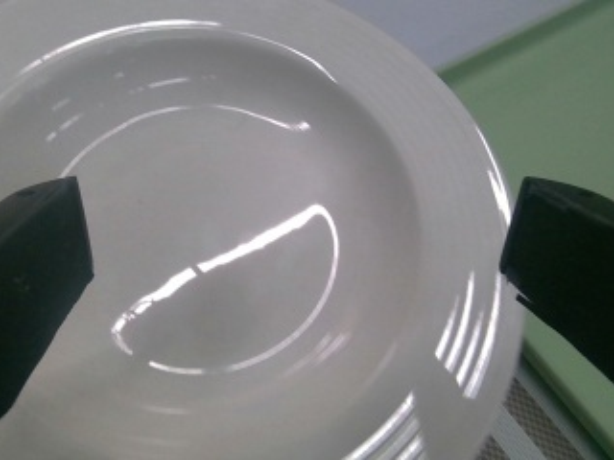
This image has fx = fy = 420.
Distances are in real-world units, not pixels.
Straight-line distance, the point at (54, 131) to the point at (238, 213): three inches.
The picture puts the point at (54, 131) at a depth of six inches.
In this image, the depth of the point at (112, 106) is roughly six inches.
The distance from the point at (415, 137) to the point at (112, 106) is five inches.
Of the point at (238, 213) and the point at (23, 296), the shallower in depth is the point at (23, 296).
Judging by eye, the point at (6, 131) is five inches from the camera.
